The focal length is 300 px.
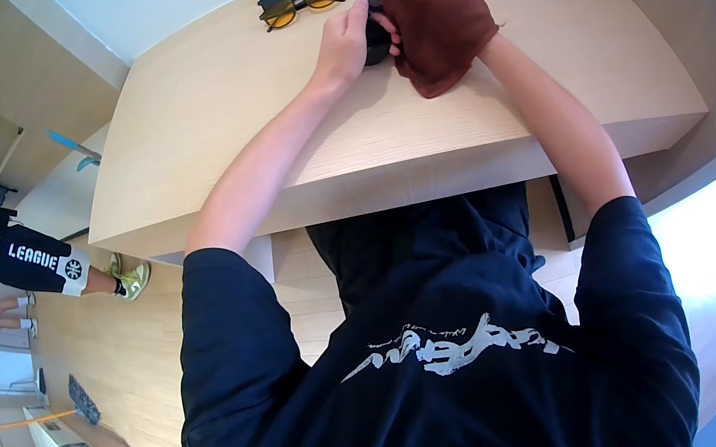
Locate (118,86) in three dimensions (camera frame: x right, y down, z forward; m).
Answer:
(-0.575, -0.322, 0.500)

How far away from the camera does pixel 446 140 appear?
302mm

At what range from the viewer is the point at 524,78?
0.789 ft

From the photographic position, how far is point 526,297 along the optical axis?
0.358m

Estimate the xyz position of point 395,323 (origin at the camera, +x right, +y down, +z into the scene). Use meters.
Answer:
(0.043, 0.113, 0.328)

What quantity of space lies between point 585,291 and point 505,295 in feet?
0.379

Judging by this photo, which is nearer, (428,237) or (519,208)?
(428,237)

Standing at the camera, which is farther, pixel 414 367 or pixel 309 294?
pixel 309 294

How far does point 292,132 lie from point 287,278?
0.877 metres

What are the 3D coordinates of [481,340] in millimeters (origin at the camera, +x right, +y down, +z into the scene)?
(115, 110, 253)

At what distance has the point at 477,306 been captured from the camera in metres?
0.331

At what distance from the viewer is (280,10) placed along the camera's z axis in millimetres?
404

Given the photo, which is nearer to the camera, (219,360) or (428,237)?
(219,360)

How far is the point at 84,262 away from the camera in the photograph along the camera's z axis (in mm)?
882

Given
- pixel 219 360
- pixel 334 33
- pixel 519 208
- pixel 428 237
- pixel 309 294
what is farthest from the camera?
pixel 309 294

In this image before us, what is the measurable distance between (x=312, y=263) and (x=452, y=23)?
0.976 m

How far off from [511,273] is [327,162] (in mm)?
291

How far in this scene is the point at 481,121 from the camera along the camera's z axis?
0.300m

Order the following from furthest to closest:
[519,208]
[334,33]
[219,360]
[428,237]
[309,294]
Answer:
[309,294], [519,208], [428,237], [334,33], [219,360]

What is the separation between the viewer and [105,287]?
3.782ft

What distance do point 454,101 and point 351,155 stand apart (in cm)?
13.4

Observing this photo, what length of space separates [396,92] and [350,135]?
7.8 cm

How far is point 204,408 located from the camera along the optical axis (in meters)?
0.184
